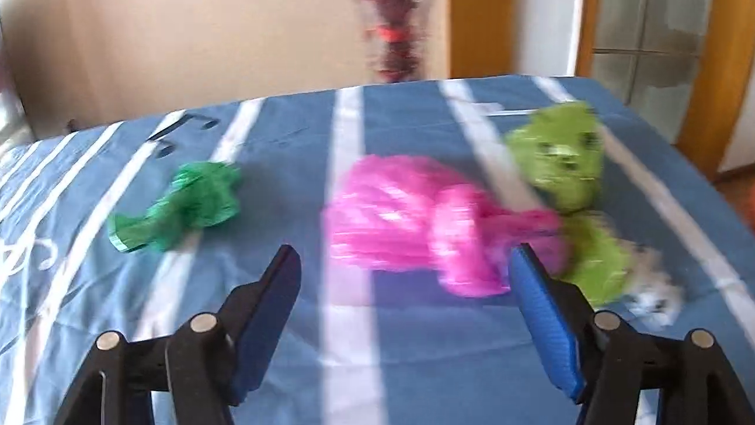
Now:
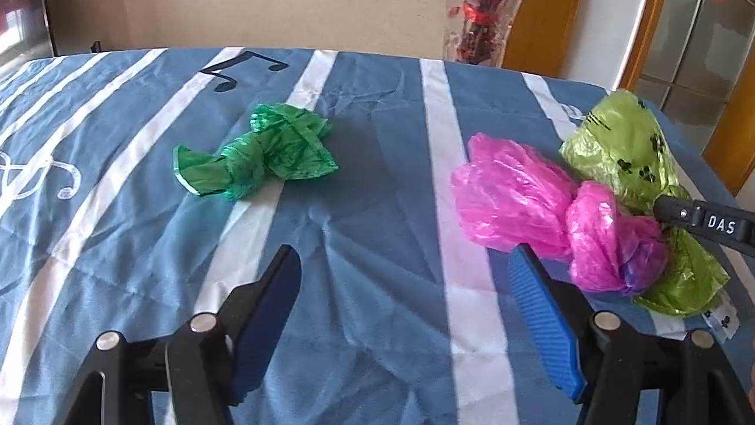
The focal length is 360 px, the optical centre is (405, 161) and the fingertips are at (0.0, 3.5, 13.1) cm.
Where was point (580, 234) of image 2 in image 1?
[437, 242]
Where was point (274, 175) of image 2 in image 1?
[194, 225]
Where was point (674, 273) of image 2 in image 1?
[579, 265]
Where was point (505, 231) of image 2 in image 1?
[369, 249]
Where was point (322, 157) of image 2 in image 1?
[227, 204]
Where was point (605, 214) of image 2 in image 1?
[461, 219]
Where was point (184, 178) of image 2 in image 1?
[118, 239]
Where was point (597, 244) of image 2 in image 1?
[458, 250]
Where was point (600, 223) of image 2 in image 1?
[454, 228]
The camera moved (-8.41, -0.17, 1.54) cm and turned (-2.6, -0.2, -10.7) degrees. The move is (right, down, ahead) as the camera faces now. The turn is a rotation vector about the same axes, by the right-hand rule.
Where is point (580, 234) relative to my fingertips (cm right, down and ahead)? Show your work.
Same point in image 1: (437, 242)
Lens distortion: too large to triangulate
Estimated depth ≈ 17.7 cm
Right of the camera ≈ 9.6 cm
Down from the camera ≈ 3.9 cm
Offset = (right, down, depth) - fingertips = (9.6, 3.9, 17.7) - (0.0, 3.5, 13.1) = (9.6, 0.4, 4.6) cm
Between the fingers? no
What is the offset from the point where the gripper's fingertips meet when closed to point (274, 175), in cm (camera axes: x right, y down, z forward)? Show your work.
Same point in image 1: (194, 225)
Lens distortion: too large to triangulate
Estimated depth ≈ 24.1 cm
Right of the camera ≈ -9.2 cm
Down from the camera ≈ 1.0 cm
Offset = (right, down, depth) - fingertips = (-9.2, 1.0, 24.1) - (0.0, 3.5, 13.1) = (-9.2, -2.5, 11.0) cm
Between the fingers? no
